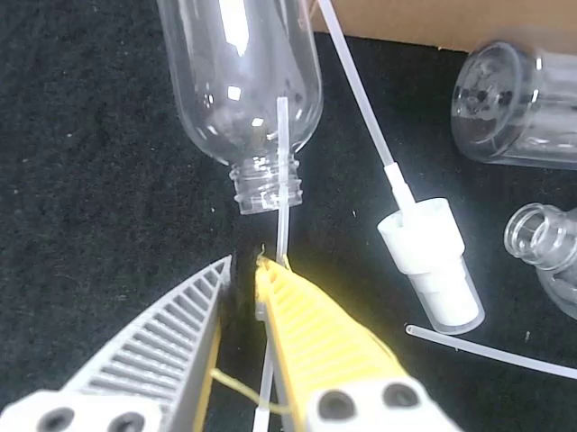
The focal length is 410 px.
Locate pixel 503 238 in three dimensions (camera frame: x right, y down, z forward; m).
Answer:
(0.084, 0.010, 0.155)

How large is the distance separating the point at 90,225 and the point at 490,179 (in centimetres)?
14.7

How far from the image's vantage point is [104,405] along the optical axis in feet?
0.235

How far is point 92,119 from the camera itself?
0.476 ft

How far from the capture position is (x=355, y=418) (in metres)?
0.073

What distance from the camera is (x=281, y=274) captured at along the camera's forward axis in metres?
0.121

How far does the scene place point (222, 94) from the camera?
11.2 cm

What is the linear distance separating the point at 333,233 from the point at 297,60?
0.062 m

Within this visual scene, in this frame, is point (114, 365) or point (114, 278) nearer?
point (114, 365)

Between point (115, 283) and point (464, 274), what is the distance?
116mm

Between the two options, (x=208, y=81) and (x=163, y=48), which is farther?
(x=163, y=48)

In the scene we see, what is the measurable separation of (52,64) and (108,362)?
0.112 meters

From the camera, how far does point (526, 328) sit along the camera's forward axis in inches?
5.97

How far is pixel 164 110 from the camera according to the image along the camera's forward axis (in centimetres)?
14.8

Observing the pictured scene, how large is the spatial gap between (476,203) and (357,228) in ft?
0.154

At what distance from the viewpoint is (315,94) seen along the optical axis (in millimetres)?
119

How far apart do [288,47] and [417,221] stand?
0.221ft

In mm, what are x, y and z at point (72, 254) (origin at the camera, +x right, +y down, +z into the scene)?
(-70, 14, 139)

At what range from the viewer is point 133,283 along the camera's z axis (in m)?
0.140

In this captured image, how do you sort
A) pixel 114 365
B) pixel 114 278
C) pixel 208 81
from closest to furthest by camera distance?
pixel 114 365
pixel 208 81
pixel 114 278

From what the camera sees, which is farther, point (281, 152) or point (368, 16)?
point (368, 16)

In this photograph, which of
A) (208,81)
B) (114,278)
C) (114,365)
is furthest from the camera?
(114,278)

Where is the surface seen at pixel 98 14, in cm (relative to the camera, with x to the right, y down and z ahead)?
(-6.6, -7.2, 15.0)
